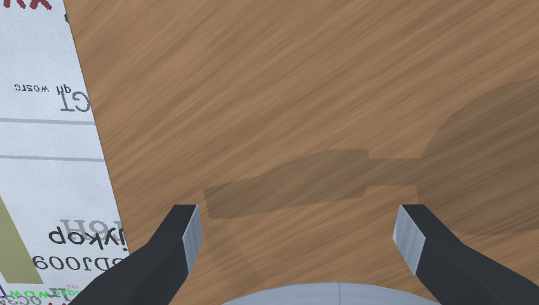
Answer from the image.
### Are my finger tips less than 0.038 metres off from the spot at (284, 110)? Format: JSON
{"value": false}

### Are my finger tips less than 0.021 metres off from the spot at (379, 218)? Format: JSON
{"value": false}

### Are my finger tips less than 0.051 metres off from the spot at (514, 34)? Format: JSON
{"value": false}

